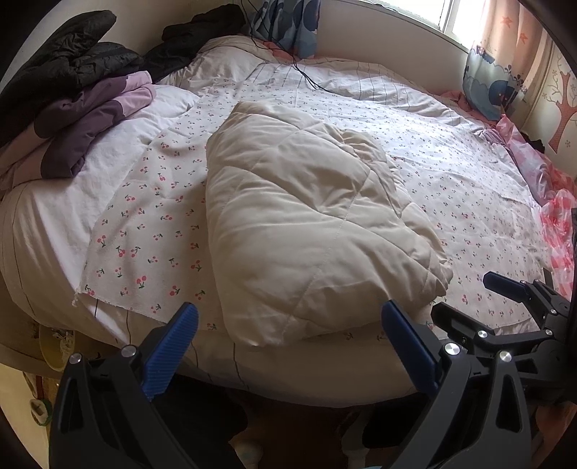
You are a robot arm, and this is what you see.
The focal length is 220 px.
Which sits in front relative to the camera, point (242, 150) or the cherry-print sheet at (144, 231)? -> point (242, 150)
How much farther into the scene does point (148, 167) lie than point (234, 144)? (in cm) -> 9.9
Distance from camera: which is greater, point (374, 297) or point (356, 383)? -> point (356, 383)
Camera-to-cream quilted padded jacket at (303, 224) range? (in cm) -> 17.2
